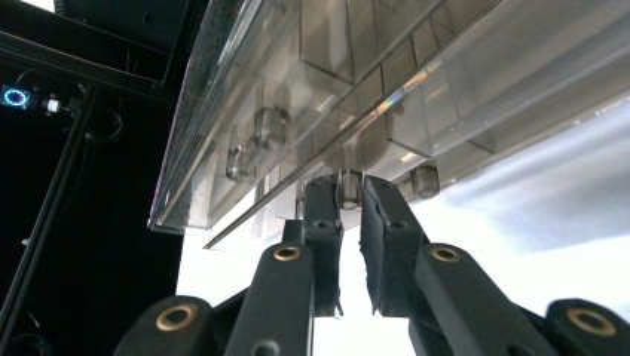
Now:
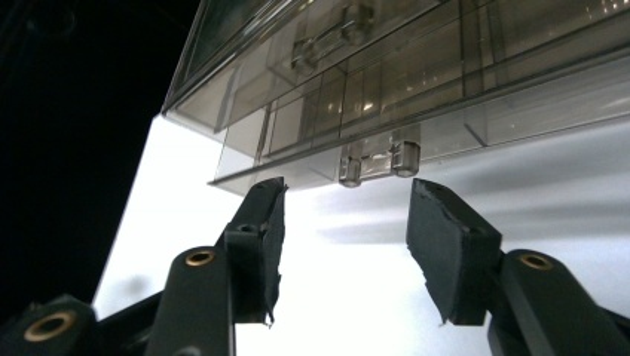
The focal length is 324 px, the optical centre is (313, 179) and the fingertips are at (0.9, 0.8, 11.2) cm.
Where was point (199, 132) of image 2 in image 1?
[192, 234]
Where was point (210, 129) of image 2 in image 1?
[201, 229]
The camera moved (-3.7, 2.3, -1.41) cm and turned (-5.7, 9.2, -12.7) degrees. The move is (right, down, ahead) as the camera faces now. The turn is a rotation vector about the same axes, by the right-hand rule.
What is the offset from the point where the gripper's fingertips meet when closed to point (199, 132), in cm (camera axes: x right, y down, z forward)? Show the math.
Same point in image 1: (192, 234)
Lens distortion: small
Without the rotation = (192, 234) rotated by (5.7, -9.2, 12.7) degrees = (124, 169)
Parallax in x = 124 - 199 = -75 px
Pixels from centre = 124 - 313 = -189 px
Depth = (focal length * move right - pixels from centre * move ahead) / parallax = (324 * (-3.7) - (-189) * (-1.41)) / (-75) = (-1198.8 - 266.49) / (-75) = -1465.29 / (-75) = 19.5 cm
Right of the camera = (x - centre x) * depth / focal length = (199 - 313) * 19.5 / 324 = -6.9 cm
Down from the camera = (y - centre y) * depth / focal length = (132 - 179) * 19.5 / 324 = -2.8 cm
From the fingertips = (right, down, depth) - fingertips = (-6.9, -2.8, 19.5) - (0.9, 0.8, 11.2) = (-7.8, -3.6, 8.3) cm
If I closed now, would that point be between the fingertips? no
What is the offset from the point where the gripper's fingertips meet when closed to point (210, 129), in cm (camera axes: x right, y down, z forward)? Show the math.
Same point in image 1: (201, 229)
Lens distortion: small
Without the rotation = (201, 229) rotated by (5.7, -9.2, 12.7) degrees = (135, 166)
Parallax in x = 135 - 210 = -75 px
Pixels from centre = 135 - 313 = -178 px
Depth = (focal length * move right - pixels from centre * move ahead) / parallax = (324 * (-3.7) - (-178) * (-1.41)) / (-75) = (-1198.8 - 250.98) / (-75) = -1449.78 / (-75) = 19.3 cm
Right of the camera = (x - centre x) * depth / focal length = (210 - 313) * 19.3 / 324 = -6.1 cm
Down from the camera = (y - centre y) * depth / focal length = (129 - 179) * 19.3 / 324 = -3.0 cm
From the fingertips = (right, down, depth) - fingertips = (-6.1, -3.0, 19.3) - (0.9, 0.8, 11.2) = (-7.0, -3.8, 8.1) cm
If I closed now, would that point be between the fingertips? no
